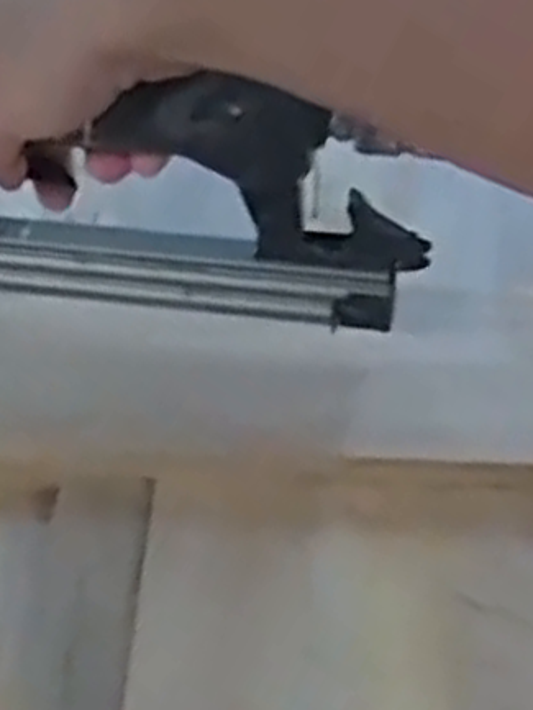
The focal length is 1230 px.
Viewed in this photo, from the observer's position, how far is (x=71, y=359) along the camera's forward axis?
1.765 ft

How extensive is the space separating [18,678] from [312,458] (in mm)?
146

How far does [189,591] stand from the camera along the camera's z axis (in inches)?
19.16

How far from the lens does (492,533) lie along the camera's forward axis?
0.499m

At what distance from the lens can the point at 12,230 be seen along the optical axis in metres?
0.526

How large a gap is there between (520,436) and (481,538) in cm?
4.7

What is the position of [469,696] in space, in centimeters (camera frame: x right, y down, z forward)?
(7.2, 12.1, 45.2)

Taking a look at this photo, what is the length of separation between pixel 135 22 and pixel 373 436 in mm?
208

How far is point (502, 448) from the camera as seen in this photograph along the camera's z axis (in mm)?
512

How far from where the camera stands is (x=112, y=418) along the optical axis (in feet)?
1.733

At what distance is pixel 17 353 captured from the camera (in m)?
0.540

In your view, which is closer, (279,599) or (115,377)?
(279,599)

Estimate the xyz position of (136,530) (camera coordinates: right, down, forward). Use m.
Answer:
(-0.053, 0.072, 0.505)

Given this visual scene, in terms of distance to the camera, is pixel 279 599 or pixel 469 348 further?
pixel 469 348

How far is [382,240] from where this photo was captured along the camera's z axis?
495 millimetres

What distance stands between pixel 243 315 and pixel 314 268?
0.045 m

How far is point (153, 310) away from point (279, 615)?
0.145 meters

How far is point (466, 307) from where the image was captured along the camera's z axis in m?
0.551

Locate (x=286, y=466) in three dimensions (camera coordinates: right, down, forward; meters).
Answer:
(0.008, 0.046, 0.515)

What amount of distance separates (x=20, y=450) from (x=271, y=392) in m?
0.110
